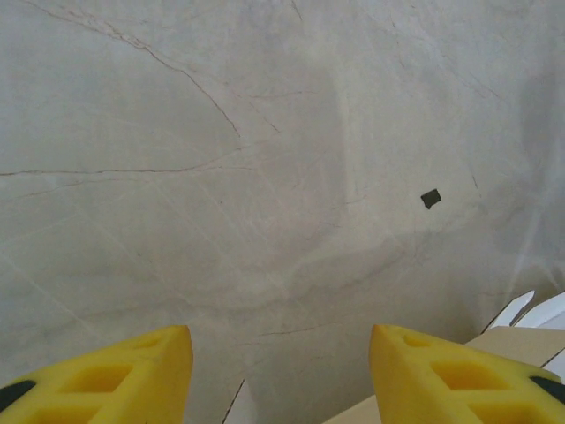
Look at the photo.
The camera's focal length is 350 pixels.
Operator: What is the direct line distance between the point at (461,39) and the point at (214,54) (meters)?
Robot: 0.153 m
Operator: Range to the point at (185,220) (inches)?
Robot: 4.7 in
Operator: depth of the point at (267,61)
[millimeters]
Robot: 131 mm
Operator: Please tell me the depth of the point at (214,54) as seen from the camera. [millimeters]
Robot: 120 mm
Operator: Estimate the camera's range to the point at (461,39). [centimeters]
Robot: 19.4 cm
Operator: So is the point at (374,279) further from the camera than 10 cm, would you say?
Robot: yes
